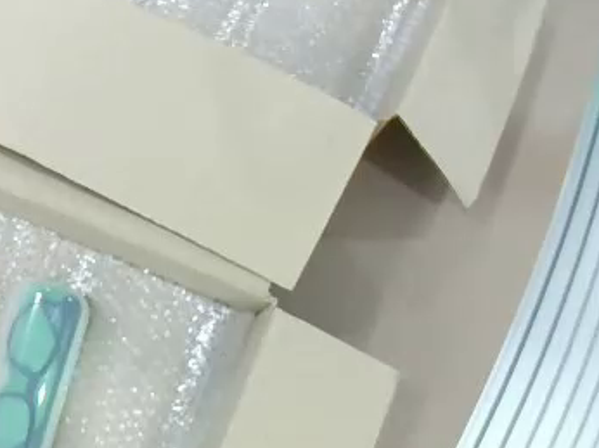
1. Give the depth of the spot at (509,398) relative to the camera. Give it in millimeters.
650 mm
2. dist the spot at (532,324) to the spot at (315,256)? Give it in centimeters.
31.8 cm
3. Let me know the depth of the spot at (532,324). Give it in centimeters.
67.4 cm
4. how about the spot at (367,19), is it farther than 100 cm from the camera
No
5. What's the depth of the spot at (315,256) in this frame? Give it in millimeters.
499 mm
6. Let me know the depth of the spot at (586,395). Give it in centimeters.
66.9 cm
